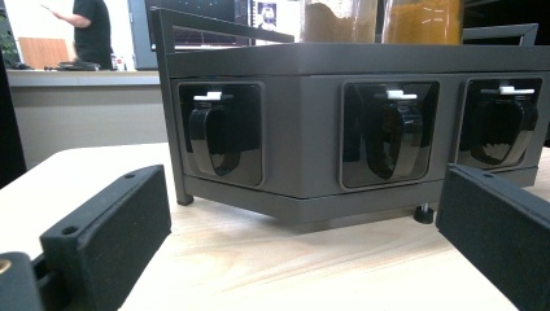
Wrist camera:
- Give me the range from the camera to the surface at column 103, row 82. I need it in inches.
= 53.4
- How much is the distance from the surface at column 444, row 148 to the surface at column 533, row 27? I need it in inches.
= 10.5
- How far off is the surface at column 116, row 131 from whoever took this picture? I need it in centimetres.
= 144.1
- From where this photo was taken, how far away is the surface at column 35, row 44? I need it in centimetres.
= 304.4
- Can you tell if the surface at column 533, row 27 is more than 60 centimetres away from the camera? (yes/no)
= No.
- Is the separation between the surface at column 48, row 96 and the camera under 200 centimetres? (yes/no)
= Yes.
